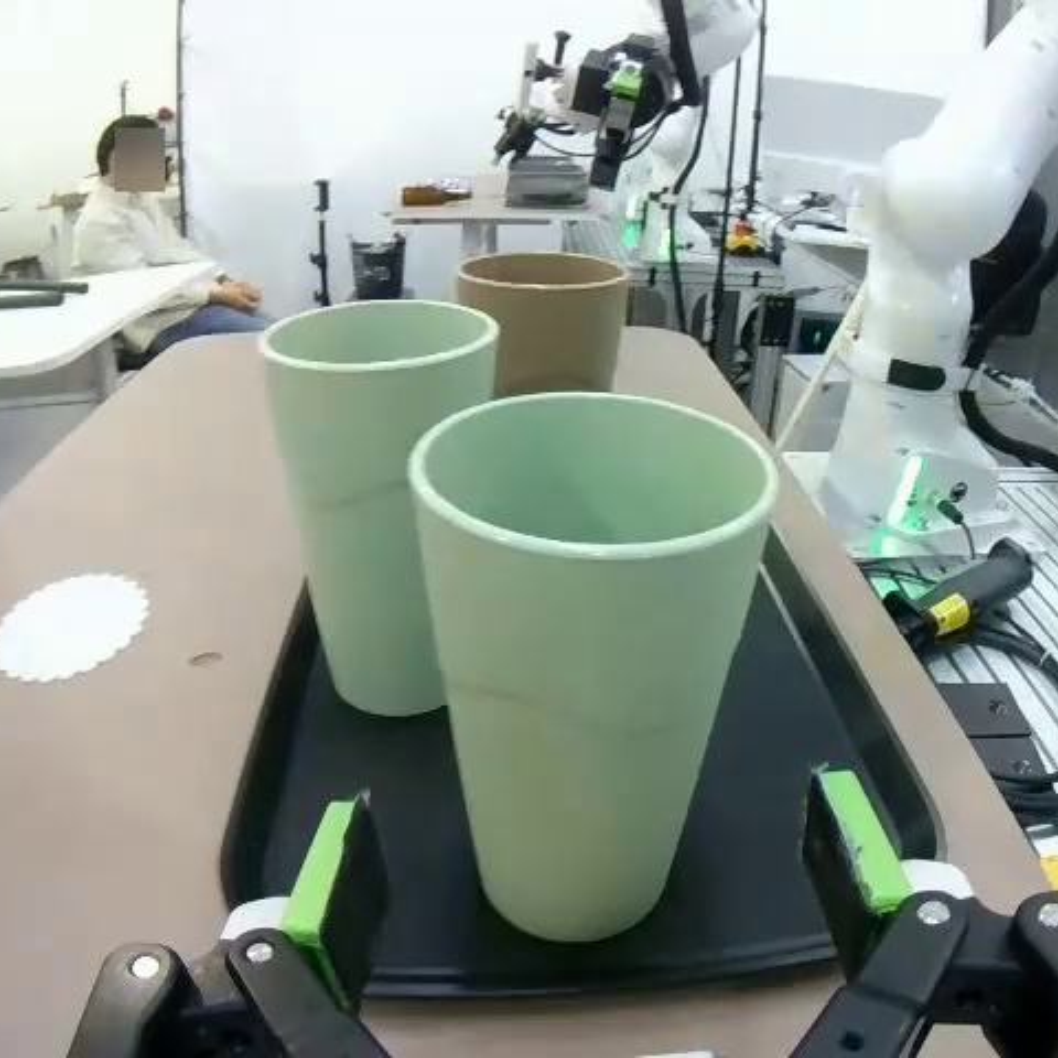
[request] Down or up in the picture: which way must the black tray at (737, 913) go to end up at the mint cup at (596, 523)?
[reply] up
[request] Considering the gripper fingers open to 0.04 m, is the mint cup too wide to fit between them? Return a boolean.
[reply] true
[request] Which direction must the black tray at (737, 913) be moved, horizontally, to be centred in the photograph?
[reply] left
